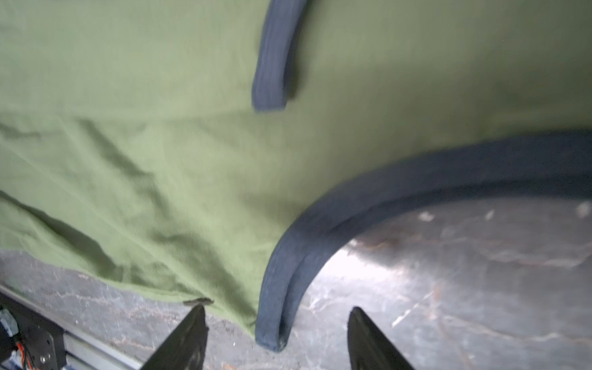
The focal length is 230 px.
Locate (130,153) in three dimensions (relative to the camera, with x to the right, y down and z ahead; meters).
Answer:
(-0.126, -0.022, 0.163)

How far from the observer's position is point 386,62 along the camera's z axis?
0.114m

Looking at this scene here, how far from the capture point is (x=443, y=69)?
110 millimetres

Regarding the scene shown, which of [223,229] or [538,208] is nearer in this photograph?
[538,208]

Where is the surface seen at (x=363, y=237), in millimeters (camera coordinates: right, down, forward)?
(38, 29, 135)

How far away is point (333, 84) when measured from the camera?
0.121m

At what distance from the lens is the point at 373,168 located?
4.96 inches

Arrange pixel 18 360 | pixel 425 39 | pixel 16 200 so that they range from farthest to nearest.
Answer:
pixel 18 360 > pixel 16 200 > pixel 425 39

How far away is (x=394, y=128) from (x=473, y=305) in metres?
0.097

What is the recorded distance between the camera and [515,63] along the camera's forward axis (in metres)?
0.104

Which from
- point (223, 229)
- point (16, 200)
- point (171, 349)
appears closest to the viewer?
point (171, 349)

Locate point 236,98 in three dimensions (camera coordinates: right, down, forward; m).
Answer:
(-0.037, -0.048, 0.133)

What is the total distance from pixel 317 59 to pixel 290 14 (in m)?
0.023

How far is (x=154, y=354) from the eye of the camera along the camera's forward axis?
0.211 feet

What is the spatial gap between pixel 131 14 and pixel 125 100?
0.052 m

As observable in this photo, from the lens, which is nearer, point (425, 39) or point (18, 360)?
point (425, 39)

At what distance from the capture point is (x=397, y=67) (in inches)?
4.48

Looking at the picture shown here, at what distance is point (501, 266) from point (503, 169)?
0.046m

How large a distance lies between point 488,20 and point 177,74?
163mm

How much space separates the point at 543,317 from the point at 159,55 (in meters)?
0.251

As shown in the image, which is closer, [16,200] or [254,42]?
[254,42]

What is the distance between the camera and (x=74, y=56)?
0.161 metres

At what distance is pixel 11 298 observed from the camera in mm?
269
